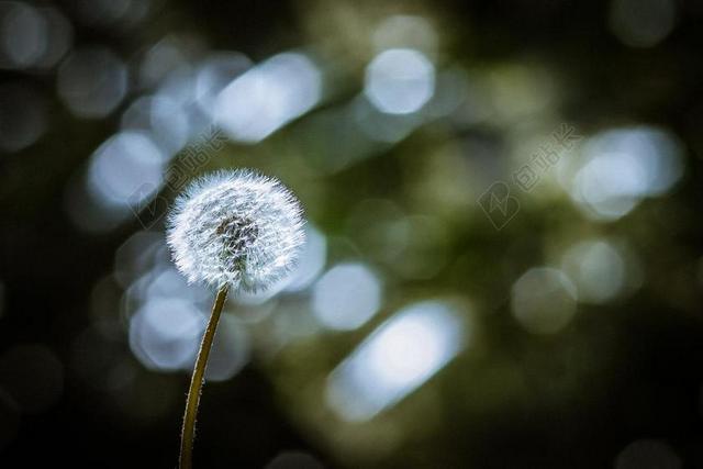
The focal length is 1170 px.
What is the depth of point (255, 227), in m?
0.386
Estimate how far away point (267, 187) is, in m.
0.397
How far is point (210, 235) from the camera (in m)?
0.388
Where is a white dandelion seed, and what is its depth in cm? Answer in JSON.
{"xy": [235, 231], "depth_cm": 38.7}
